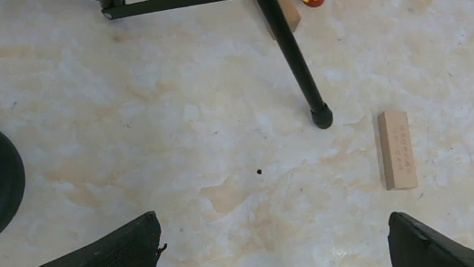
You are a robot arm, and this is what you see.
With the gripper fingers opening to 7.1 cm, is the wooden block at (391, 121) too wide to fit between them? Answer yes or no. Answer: no
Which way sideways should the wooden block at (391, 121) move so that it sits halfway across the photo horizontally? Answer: left
